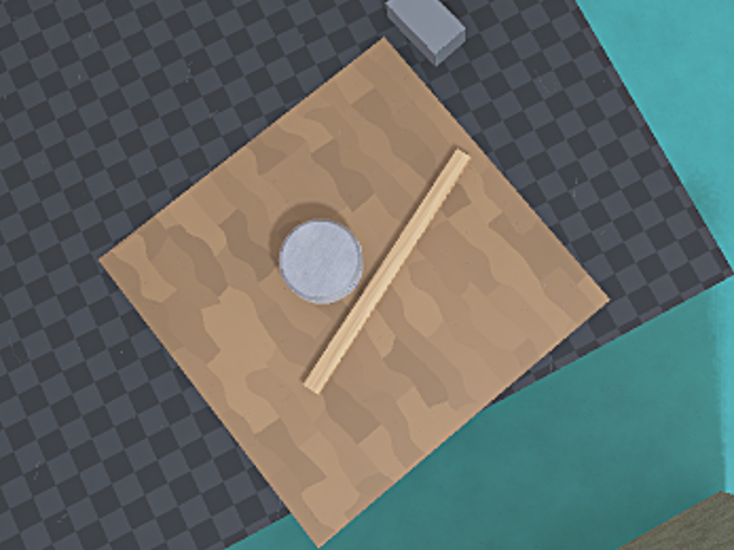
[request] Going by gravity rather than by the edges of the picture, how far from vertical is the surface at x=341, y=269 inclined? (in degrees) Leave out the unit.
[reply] 89
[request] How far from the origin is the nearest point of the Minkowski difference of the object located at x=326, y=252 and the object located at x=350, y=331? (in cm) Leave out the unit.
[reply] 1.1
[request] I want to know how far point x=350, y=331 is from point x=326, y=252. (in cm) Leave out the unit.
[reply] 8.4
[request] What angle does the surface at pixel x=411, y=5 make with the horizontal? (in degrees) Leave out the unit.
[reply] 0
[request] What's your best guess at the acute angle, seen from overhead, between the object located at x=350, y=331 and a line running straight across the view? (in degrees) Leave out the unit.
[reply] 57
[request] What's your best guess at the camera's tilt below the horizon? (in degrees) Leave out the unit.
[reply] 81
